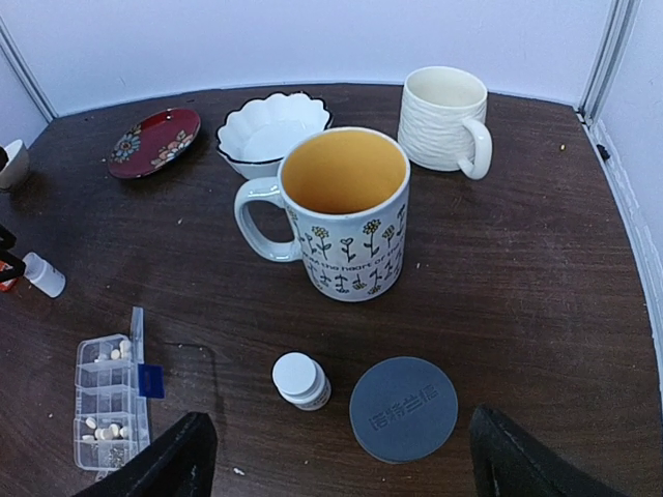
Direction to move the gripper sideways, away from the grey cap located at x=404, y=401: left.
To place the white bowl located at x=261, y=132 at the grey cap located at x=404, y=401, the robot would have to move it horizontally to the right in the image.
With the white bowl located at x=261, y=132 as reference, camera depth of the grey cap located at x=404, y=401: closer.
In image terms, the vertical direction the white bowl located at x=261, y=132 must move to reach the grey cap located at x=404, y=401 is down.
